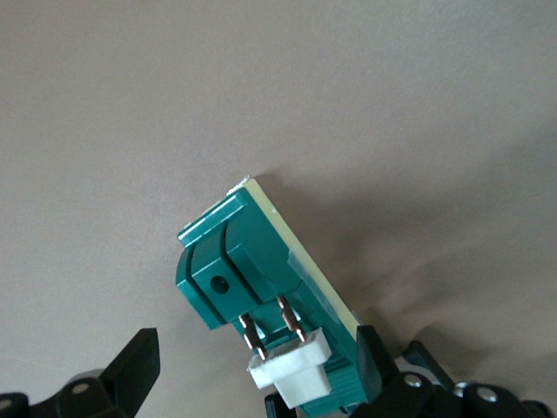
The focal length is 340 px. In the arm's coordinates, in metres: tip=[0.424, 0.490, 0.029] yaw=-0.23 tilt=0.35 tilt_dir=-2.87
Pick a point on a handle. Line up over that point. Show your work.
Handle: at (296, 371)
Spot straight below the gripper: (258, 333)
Offset right in the picture ~ 0.022 m
Offset up in the picture ~ -0.008 m
Picture right, in the arm's axes = (cos(yaw), sin(yaw)) = (cos(-0.23), sin(-0.23)) = (0.974, -0.228)
Picture up, in the arm's axes = (-sin(yaw), cos(yaw)) = (0.228, 0.974)
Move = offset right * picture right + offset up * picture up = 0.022 * (0.974, -0.228) + (-0.008) * (0.228, 0.974) = (0.020, -0.013) m
Goal = tip + move = (0.424, 0.490) + (0.020, -0.013) = (0.444, 0.477) m
Distance to move = sqrt(0.020**2 + (-0.013)**2) = 0.024 m
Already lined up (within 0.02 m)? 0.024 >= 0.02, so no
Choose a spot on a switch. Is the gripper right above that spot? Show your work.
Switch: at (236, 261)
Spot straight below the gripper: (258, 333)
Offset right in the picture ~ -0.002 m
Offset up in the picture ~ 0.045 m
Picture right, in the arm's axes = (cos(yaw), sin(yaw)) = (cos(-0.23), sin(-0.23)) = (0.974, -0.228)
Picture up, in the arm's axes = (-sin(yaw), cos(yaw)) = (0.228, 0.974)
Move = offset right * picture right + offset up * picture up = -0.002 * (0.974, -0.228) + 0.045 * (0.228, 0.974) = (0.008, 0.044) m
Goal = tip + move = (0.424, 0.490) + (0.008, 0.044) = (0.432, 0.534) m
Distance to move = sqrt(0.008**2 + 0.044**2) = 0.045 m
Lined up (within 0.02 m)? 0.045 >= 0.02, so no
